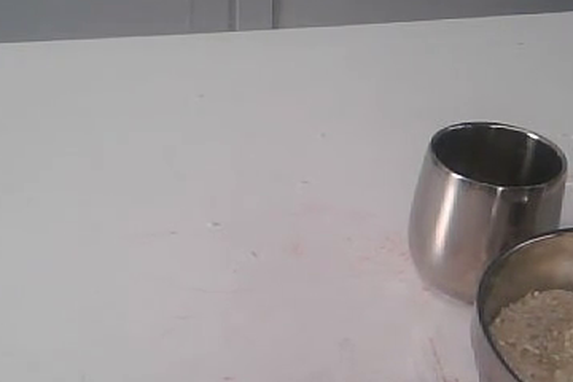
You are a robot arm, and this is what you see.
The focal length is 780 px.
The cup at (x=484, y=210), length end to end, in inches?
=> 4.4 inches
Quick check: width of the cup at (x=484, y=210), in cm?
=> 7.8 centimetres
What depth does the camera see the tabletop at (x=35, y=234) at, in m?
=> 0.505 metres
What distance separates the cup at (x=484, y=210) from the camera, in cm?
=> 42.7 centimetres
